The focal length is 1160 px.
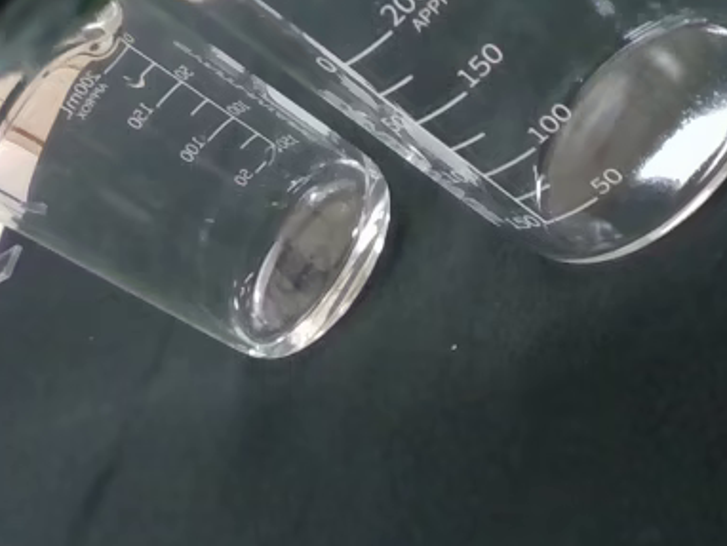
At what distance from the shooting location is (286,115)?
30.7cm

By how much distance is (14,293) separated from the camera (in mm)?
530

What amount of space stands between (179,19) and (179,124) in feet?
0.096

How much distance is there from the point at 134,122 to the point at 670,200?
14.1cm

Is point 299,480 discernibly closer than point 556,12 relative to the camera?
No

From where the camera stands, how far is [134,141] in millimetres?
293

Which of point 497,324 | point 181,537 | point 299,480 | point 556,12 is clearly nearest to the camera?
point 556,12

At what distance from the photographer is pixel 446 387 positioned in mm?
244

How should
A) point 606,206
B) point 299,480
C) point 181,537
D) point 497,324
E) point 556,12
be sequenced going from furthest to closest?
point 181,537, point 299,480, point 497,324, point 606,206, point 556,12

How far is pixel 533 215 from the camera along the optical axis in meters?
0.216

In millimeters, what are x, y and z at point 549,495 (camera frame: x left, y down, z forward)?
(-33, 40, 205)

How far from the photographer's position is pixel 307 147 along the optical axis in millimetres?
316

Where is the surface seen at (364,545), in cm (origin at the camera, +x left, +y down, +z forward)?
(0.0, 5.7, 23.9)

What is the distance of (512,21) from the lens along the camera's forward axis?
0.188 m

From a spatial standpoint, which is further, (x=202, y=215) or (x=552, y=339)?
(x=202, y=215)

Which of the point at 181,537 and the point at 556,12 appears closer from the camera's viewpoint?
the point at 556,12

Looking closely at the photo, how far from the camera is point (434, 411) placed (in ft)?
0.797

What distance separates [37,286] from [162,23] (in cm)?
25.2

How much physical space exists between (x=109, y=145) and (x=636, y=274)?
136 millimetres

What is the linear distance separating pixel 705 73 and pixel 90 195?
148 mm

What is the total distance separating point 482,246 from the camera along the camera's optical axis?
0.854ft

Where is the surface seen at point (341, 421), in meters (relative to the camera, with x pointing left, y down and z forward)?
(0.005, 0.035, 0.269)

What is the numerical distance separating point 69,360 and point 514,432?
0.825ft
